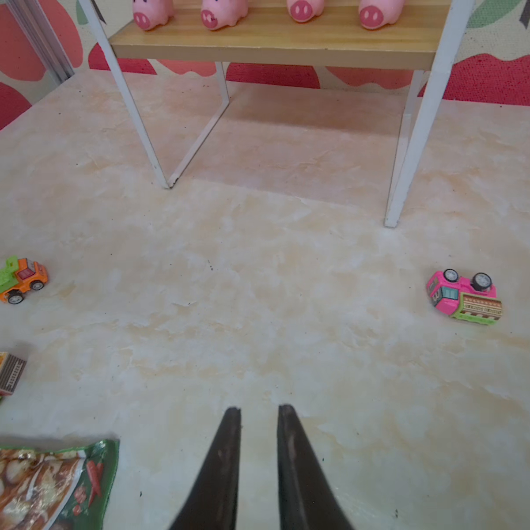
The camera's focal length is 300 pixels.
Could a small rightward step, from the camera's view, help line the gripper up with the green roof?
No.
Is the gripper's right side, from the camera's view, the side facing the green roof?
No.
